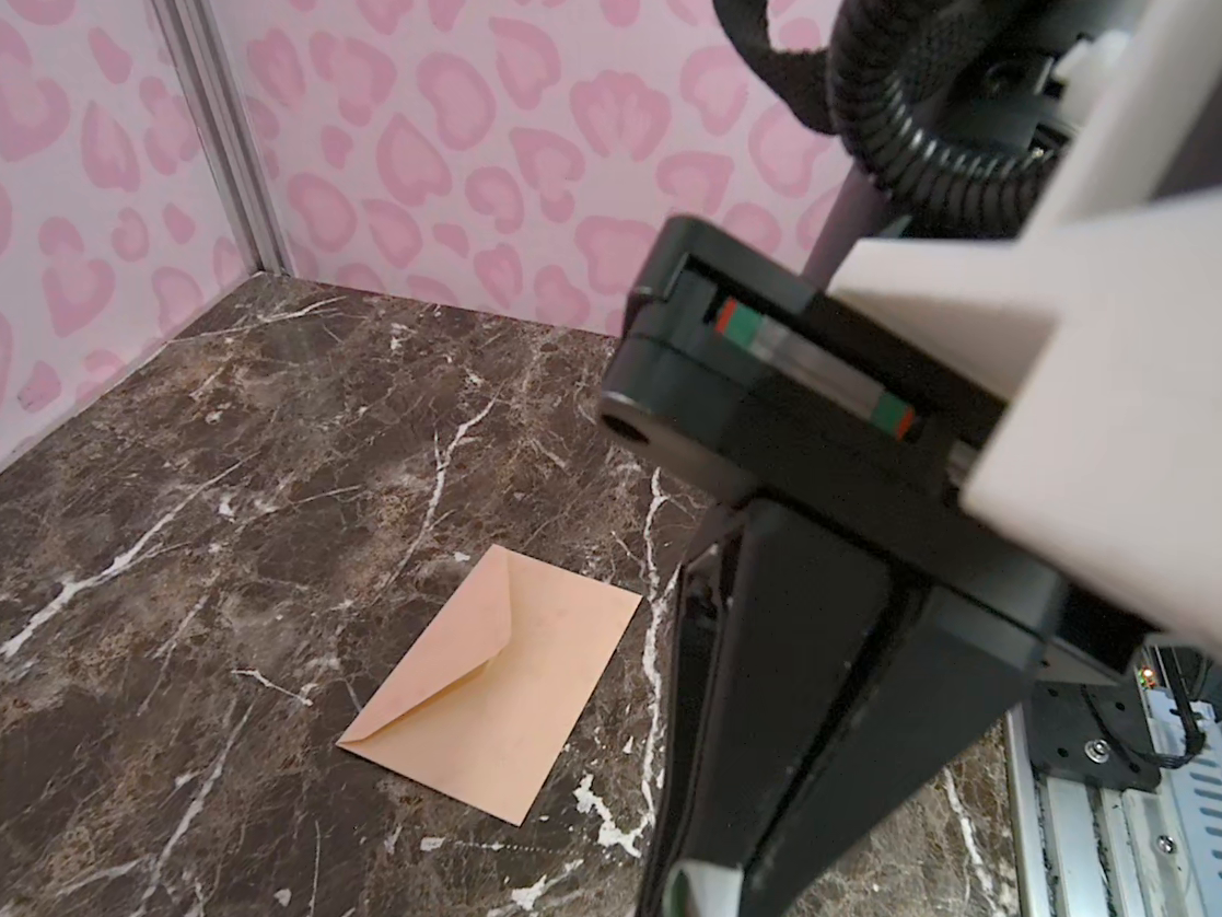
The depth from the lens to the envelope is 421 millimetres.
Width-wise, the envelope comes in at 111 millimetres.
